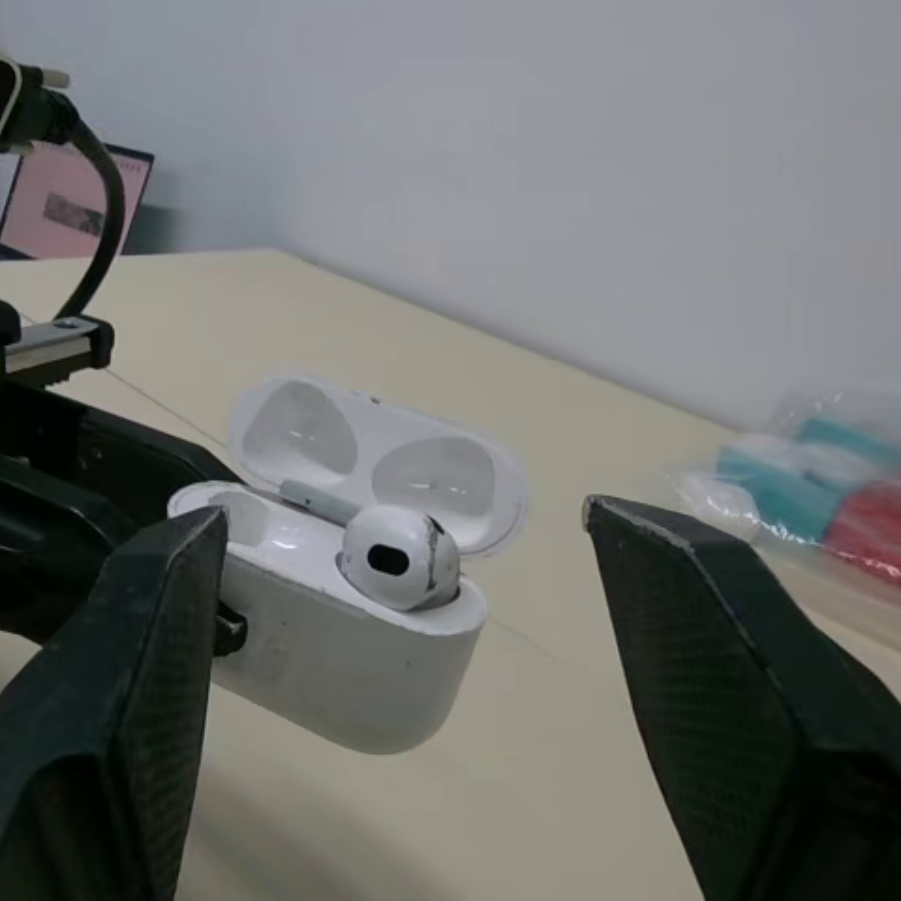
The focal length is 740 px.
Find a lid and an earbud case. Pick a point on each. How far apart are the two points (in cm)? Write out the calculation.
Lid: pixel (361, 449), depth ≈ 11.8 cm
Earbud case: pixel (366, 674), depth ≈ 10.0 cm
Difference across the image ≈ 3.1 cm
Depth difference = 11.8 - 10.0 = 1.8 cm
Distance = sqrt(difference across the image^2 + depth difference^2) = sqrt(3.1^2 + 1.8^2) = 3.6 cm
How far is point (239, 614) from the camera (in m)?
0.10
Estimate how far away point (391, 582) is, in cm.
9.7
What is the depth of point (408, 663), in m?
0.10
